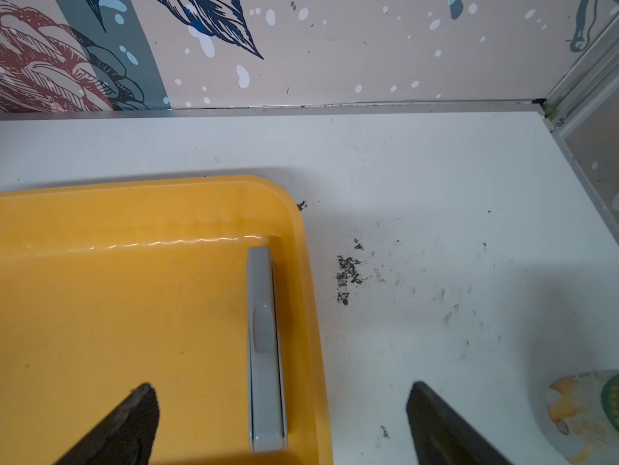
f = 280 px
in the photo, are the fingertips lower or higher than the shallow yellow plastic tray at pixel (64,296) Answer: Lower.
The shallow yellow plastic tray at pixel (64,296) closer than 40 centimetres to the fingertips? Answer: Yes.
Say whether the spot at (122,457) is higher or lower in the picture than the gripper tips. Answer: Lower.
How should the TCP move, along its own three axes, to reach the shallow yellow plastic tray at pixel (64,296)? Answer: 20.8 centimetres left, 7.3 centimetres down and 14.6 centimetres forward.
